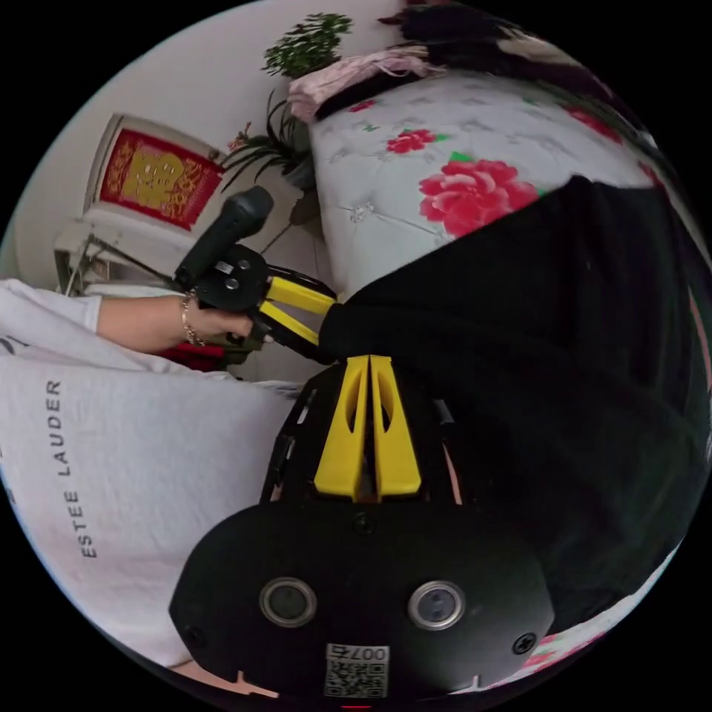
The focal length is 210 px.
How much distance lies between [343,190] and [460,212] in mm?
178

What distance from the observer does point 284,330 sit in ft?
0.574

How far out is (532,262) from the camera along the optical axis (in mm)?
122

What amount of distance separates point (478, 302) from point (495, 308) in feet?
0.047

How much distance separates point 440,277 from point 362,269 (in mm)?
88

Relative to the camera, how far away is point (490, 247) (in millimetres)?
141

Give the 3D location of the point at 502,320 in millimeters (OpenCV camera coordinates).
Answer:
(109, -31, 132)

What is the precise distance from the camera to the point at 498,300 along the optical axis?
0.135m

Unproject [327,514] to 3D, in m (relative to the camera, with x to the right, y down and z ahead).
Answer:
(-0.008, 0.040, 0.046)

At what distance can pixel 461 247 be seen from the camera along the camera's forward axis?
0.153 m

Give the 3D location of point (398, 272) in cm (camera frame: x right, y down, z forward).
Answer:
(3.9, -8.4, 18.2)

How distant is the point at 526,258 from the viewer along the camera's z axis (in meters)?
0.125

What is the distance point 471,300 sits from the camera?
145mm

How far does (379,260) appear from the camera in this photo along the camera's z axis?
7.81 inches

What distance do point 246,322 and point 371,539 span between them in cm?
18.4

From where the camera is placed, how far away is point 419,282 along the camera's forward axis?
0.170 metres
